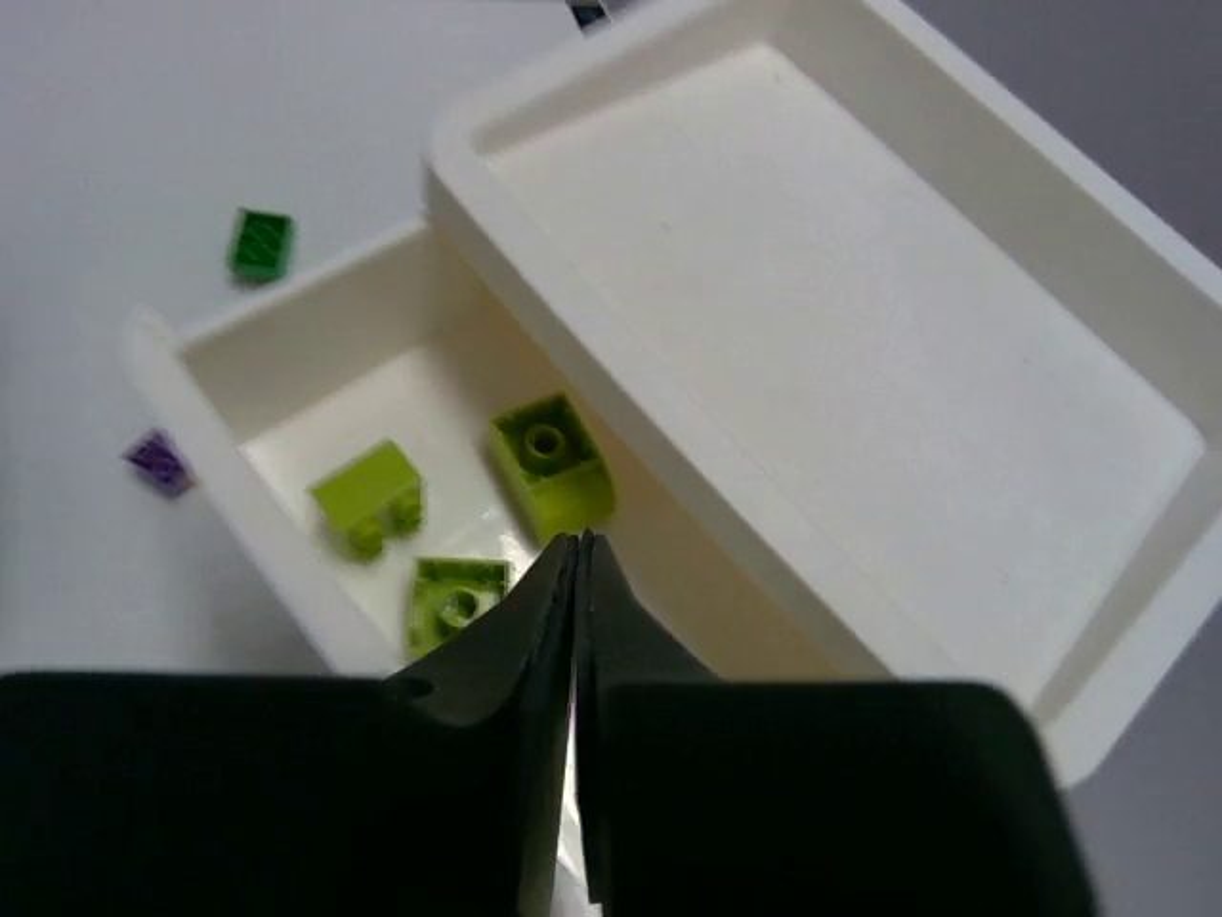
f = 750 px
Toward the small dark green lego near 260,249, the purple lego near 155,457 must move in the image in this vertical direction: up.
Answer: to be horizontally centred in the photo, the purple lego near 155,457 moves right.
